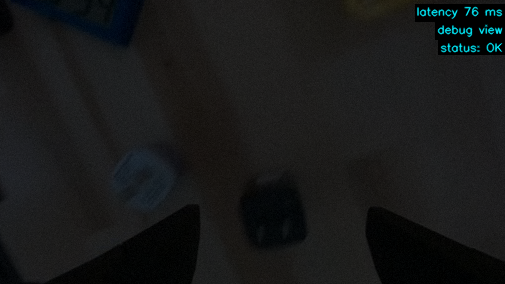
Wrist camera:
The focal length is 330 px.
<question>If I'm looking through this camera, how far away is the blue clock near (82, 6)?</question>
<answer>17.4 centimeters.</answer>
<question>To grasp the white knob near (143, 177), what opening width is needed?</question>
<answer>3.0 centimeters.</answer>
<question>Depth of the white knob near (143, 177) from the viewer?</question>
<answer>16.7 centimeters.</answer>
